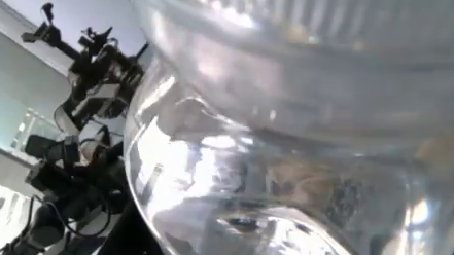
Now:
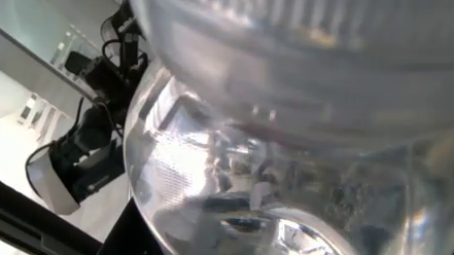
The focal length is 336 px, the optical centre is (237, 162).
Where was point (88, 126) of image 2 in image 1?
[40, 225]
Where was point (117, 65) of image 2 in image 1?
[61, 166]
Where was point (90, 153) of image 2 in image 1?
[45, 250]
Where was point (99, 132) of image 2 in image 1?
[52, 228]
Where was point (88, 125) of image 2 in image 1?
[39, 224]
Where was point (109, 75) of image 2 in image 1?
[55, 175]
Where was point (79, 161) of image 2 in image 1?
out of view
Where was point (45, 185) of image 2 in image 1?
out of view
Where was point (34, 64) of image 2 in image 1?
out of view
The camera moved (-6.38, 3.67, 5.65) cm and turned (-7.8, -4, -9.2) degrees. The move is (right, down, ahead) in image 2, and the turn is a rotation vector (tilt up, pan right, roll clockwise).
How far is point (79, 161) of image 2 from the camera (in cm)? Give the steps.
Same point in image 1: out of view, so can't triangulate
Depth by eye ≈ 59.7 cm
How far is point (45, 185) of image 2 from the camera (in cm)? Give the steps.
Same point in image 1: out of view, so can't triangulate
Depth by eye ≈ 57.1 cm
